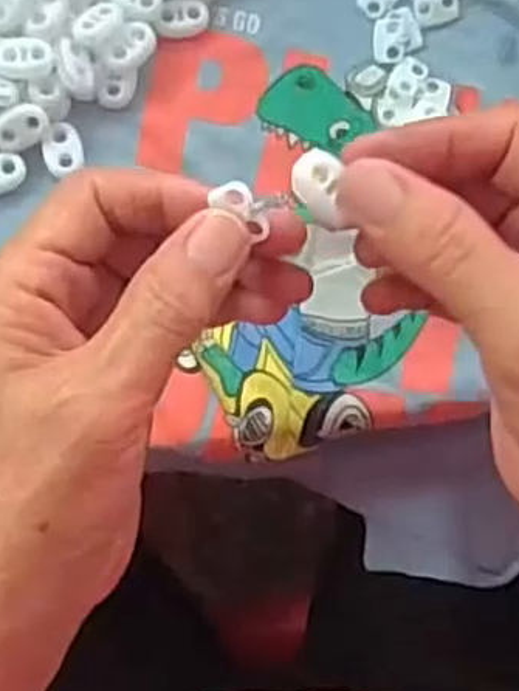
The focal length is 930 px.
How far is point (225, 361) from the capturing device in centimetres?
35.3

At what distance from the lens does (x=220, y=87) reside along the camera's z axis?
1.201ft

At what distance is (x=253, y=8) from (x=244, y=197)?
0.519 ft

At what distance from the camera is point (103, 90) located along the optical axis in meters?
0.358

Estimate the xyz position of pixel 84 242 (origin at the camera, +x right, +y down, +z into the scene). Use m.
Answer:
(-0.048, -0.028, 0.251)

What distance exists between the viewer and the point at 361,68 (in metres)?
0.373

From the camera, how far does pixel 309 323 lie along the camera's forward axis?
359mm

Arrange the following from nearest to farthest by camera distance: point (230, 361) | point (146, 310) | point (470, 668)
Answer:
point (146, 310), point (230, 361), point (470, 668)

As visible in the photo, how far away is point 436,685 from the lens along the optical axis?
481 mm

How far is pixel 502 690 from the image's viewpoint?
18.23 inches

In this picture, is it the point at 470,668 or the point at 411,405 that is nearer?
the point at 411,405

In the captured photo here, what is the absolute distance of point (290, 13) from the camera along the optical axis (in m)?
0.374

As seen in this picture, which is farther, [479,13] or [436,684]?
[436,684]

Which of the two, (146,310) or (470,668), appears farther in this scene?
(470,668)

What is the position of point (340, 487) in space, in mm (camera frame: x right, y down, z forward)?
(39, 69, 457)

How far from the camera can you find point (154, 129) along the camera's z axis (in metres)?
0.361

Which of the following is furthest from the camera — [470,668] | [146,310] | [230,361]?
[470,668]

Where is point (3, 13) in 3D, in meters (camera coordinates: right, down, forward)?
(-0.097, -0.125, 0.340)

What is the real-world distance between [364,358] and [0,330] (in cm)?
16.3

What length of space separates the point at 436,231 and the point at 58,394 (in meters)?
0.104

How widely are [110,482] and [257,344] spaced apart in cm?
13.1

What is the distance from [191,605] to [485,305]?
0.338 metres
